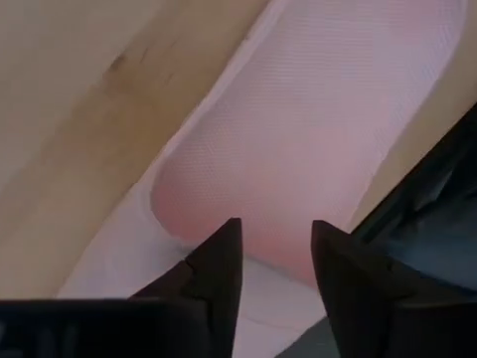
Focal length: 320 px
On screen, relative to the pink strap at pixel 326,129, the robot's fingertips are lower.
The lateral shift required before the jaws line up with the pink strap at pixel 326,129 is 2.9 centimeters to the right.
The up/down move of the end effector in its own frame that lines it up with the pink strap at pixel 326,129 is 2.5 centimeters up.
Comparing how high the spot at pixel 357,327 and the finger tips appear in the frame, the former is lower.
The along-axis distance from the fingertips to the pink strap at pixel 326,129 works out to 6.4 centimeters.
